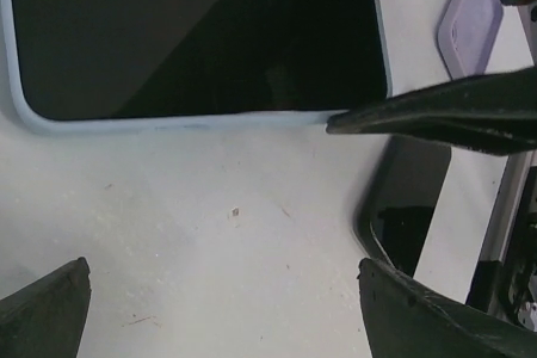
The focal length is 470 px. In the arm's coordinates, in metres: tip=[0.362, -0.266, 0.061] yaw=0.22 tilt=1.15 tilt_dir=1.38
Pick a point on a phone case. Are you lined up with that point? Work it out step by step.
Phone case: at (39, 124)
Where the gripper would land, going straight down: (139, 268)
Error right in the picture ≈ -0.046 m
Error up in the picture ≈ 0.048 m
Picture right, in the arm's axes = (cos(yaw), sin(yaw)) = (cos(0.22), sin(0.22)) = (0.976, 0.218)
Picture up, in the arm's axes = (-sin(yaw), cos(yaw)) = (-0.218, 0.976)
Move = error right · picture right + error up · picture up = -0.046 · (0.976, 0.218) + 0.048 · (-0.218, 0.976) = (-0.055, 0.037) m
New position = tip + move = (0.362, -0.266) + (-0.055, 0.037) = (0.307, -0.229) m
Length of the move = √((-0.055)² + 0.037²) = 0.066 m
Lined up (within 0.02 m)? 0.066 ≥ 0.02, so no
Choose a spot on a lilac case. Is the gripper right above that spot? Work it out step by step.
Lilac case: at (469, 26)
Where the gripper would land, going straight down: (139, 268)
Error right in the picture ≈ 0.352 m
Error up in the picture ≈ 0.224 m
Picture right, in the arm's axes = (cos(yaw), sin(yaw)) = (cos(0.22), sin(0.22)) = (0.976, 0.218)
Picture up, in the arm's axes = (-sin(yaw), cos(yaw)) = (-0.218, 0.976)
Move = error right · picture right + error up · picture up = 0.352 · (0.976, 0.218) + 0.224 · (-0.218, 0.976) = (0.295, 0.295) m
New position = tip + move = (0.362, -0.266) + (0.295, 0.295) = (0.657, 0.029) m
Length of the move = √(0.295² + 0.295²) = 0.417 m
Lined up (within 0.02 m)? 0.417 ≥ 0.02, so no
